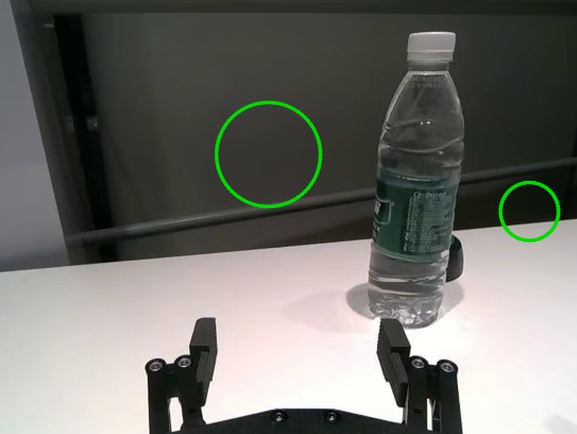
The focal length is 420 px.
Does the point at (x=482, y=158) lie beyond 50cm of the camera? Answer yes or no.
Yes
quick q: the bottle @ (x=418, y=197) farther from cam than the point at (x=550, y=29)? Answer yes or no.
No
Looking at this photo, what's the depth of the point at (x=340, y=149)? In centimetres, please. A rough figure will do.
95cm
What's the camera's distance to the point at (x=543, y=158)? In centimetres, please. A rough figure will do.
119cm
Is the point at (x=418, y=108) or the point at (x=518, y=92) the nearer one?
The point at (x=418, y=108)
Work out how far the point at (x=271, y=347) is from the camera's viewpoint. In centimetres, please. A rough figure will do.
32cm
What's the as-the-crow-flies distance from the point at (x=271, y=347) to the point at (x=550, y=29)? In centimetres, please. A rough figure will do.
113cm
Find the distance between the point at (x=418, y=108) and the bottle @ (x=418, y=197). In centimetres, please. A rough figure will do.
6cm
